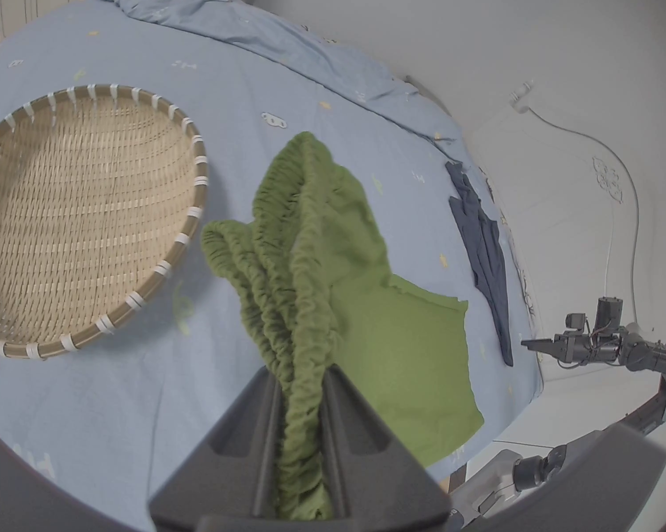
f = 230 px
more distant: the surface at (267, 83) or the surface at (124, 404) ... The surface at (267, 83).
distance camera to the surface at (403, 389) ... 29.2 centimeters.
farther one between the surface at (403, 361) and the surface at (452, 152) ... The surface at (452, 152).
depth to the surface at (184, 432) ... 15.5 centimeters.
